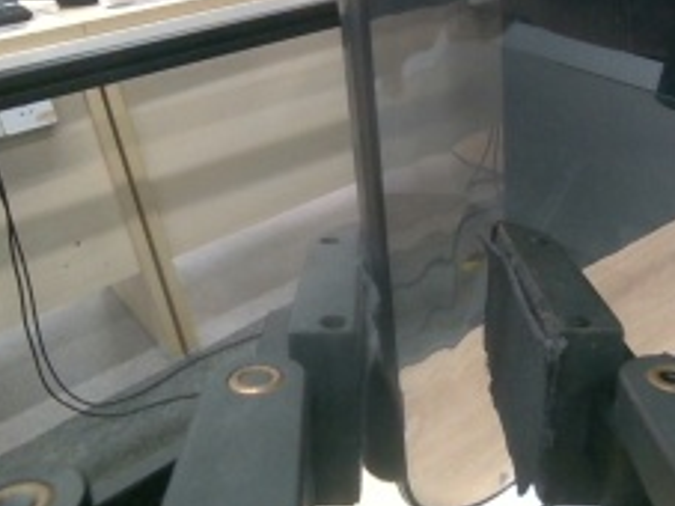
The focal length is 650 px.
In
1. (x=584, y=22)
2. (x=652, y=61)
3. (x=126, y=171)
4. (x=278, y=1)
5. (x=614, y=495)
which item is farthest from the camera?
(x=126, y=171)

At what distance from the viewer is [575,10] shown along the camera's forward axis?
0.339 ft

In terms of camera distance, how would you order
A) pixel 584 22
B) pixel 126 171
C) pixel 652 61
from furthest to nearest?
pixel 126 171 → pixel 652 61 → pixel 584 22

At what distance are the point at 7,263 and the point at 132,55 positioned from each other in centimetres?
54.8

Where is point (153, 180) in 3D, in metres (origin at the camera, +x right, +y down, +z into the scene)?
(-0.363, -0.145, 1.293)

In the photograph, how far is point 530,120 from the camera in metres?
0.105

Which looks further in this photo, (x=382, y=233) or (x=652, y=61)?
(x=652, y=61)

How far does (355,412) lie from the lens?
0.263 ft

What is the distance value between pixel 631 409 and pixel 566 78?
6.4cm

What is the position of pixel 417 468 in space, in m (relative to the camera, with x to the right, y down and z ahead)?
(0.012, 0.033, 0.099)

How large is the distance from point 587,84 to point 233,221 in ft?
4.404

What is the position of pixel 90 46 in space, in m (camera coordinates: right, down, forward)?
(-0.326, -0.275, 0.864)

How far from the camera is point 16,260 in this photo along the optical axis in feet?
3.846

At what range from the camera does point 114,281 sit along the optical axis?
1.314 metres

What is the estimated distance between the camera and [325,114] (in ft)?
4.755

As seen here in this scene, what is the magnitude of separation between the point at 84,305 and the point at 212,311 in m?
0.348

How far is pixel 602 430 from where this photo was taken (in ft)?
0.248

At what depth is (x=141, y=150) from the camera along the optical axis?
1258 mm

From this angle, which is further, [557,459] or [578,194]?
[578,194]

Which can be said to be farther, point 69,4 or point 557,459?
point 69,4

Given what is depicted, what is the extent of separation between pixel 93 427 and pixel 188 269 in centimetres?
51.0

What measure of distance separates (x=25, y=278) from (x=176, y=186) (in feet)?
1.075

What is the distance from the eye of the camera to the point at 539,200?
0.116 meters
